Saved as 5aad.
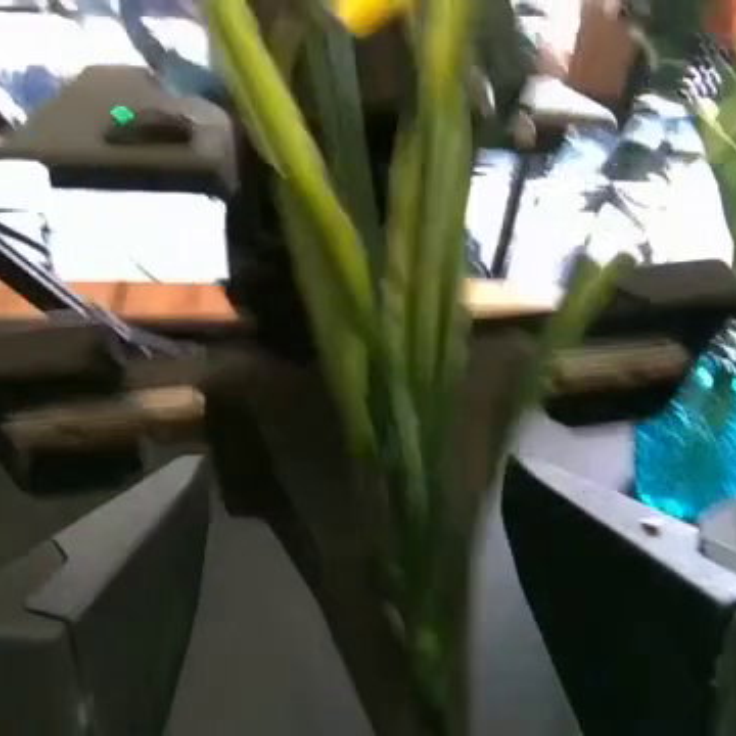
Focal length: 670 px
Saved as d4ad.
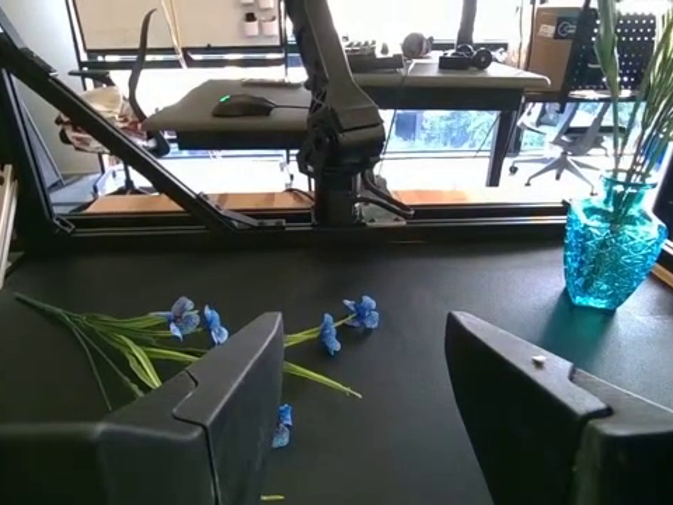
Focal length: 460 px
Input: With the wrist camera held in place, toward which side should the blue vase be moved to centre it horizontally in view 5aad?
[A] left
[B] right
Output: A
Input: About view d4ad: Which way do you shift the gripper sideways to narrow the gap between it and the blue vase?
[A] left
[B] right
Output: B
